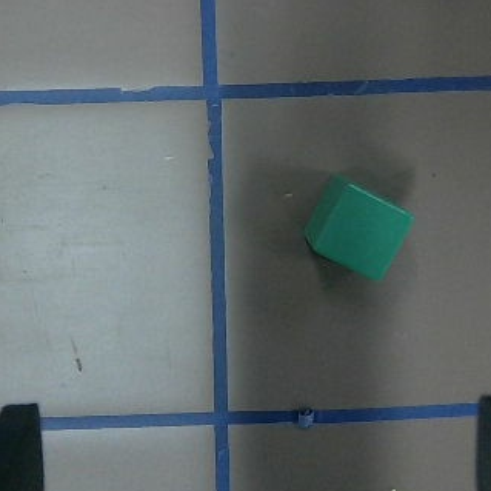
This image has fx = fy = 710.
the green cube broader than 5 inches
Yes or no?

No.

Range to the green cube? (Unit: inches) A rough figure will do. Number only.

18

